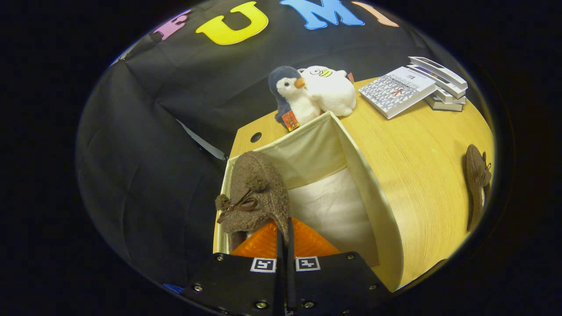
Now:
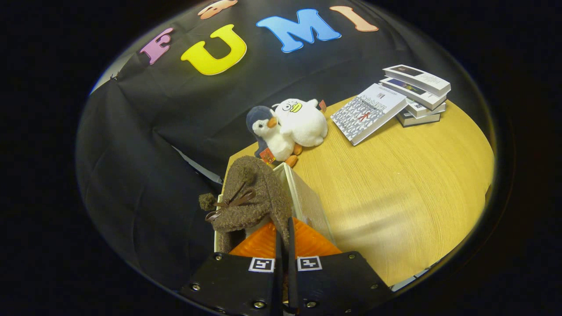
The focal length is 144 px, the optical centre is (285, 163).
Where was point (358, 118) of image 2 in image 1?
[391, 93]
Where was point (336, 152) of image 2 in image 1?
[368, 124]
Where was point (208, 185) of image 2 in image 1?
[210, 160]
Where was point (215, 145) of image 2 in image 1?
[222, 115]
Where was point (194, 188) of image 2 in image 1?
[194, 162]
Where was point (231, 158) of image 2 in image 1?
[240, 131]
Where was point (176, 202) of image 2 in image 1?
[173, 180]
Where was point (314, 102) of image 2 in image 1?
[343, 72]
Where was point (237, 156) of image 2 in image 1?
[248, 130]
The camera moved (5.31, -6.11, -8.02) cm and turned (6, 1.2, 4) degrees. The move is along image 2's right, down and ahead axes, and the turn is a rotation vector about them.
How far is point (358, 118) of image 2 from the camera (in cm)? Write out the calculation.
In image 1: (391, 93)
Lens distortion: too large to triangulate
Depth by eye ≈ 38.9 cm
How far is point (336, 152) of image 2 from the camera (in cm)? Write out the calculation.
In image 1: (368, 124)
Lens distortion: too large to triangulate
Depth by eye ≈ 42.1 cm
